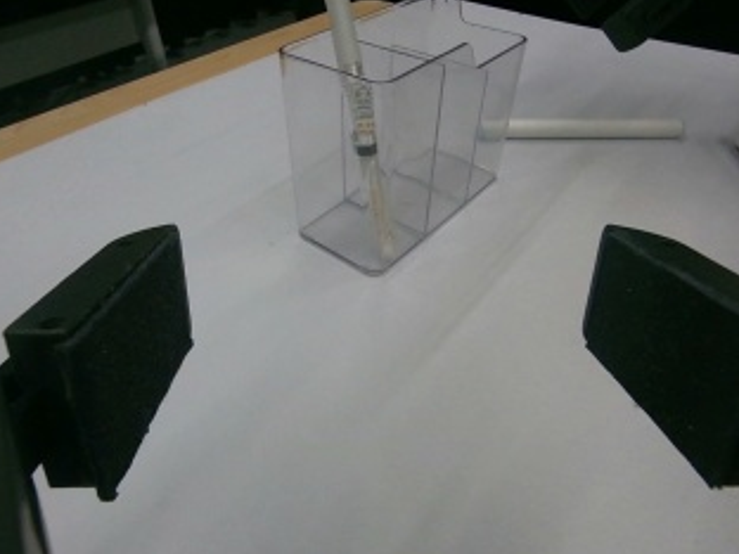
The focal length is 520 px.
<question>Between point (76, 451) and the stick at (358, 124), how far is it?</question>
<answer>173 mm</answer>
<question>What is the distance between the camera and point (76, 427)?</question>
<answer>67 mm</answer>
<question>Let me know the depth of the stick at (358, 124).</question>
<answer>213 mm</answer>
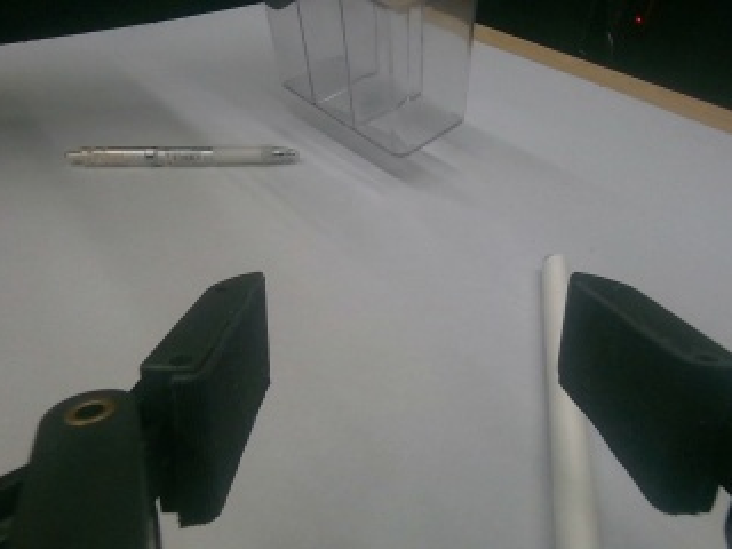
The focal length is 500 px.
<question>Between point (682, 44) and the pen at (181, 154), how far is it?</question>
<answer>1899 mm</answer>
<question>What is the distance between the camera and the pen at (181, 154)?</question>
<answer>320 mm</answer>
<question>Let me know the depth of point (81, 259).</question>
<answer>251 mm</answer>
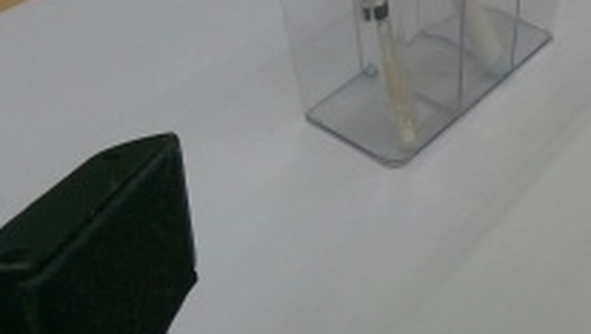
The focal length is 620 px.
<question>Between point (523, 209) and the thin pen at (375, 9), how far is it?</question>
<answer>95 mm</answer>
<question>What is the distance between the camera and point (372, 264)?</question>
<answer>225 mm</answer>
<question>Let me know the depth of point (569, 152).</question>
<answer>247 mm</answer>
